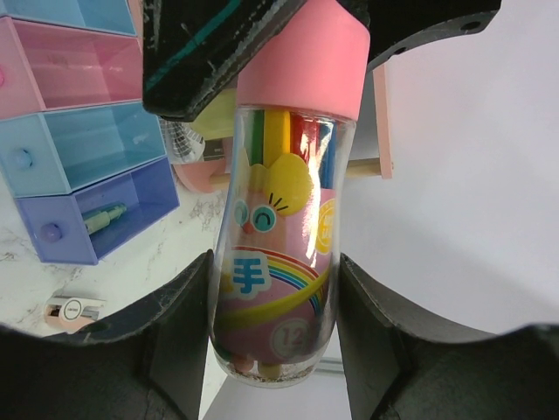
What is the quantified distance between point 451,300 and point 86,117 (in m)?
0.707

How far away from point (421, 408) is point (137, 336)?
0.055 metres

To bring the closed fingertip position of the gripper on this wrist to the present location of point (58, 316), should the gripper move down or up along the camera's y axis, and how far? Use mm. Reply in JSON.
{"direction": "down", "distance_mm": 91}

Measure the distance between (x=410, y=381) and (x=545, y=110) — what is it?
2.165 feet

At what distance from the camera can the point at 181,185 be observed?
0.610 meters

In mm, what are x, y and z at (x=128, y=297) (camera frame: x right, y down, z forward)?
(-210, 122, 478)

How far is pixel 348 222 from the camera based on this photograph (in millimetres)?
700

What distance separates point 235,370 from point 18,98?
32.0 cm

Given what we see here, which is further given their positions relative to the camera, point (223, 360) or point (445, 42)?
point (445, 42)

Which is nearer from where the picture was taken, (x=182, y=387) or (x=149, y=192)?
(x=182, y=387)

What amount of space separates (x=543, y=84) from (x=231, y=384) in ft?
2.781

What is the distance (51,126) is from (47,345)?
0.414 meters

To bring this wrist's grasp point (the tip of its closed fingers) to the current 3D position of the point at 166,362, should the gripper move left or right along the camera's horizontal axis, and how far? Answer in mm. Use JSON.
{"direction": "left", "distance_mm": 25}

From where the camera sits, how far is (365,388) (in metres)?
0.092

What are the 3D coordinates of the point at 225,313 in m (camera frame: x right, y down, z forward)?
(-0.017, 0.034, 0.112)

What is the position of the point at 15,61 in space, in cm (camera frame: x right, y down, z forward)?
(-22.2, -12.6, 28.5)

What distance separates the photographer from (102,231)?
42.2 cm

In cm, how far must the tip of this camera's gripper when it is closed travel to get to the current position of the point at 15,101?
29.8

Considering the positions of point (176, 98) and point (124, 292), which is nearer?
point (176, 98)

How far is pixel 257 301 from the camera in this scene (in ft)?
0.350

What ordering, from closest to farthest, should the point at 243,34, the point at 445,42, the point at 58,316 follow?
the point at 243,34 → the point at 58,316 → the point at 445,42

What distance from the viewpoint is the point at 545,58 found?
0.525 m

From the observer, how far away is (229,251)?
0.365ft

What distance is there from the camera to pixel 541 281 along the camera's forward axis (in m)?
0.622

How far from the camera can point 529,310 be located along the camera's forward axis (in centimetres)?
64.3

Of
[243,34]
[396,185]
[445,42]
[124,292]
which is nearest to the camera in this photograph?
[243,34]

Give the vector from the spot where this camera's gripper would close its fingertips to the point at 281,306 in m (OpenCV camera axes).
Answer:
(0.003, 0.009, -0.043)
